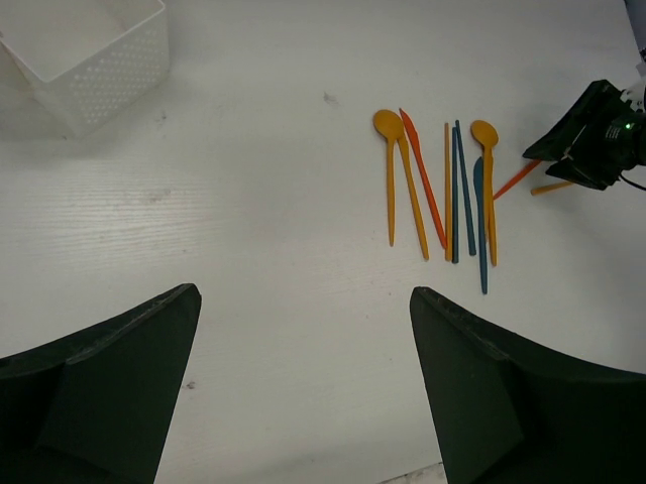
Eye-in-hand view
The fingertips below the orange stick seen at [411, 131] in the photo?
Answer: yes
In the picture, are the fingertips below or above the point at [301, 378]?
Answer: above
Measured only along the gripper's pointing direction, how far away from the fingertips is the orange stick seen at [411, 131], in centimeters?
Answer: 35.5 centimeters
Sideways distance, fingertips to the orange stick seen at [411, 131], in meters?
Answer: 0.122 meters to the right
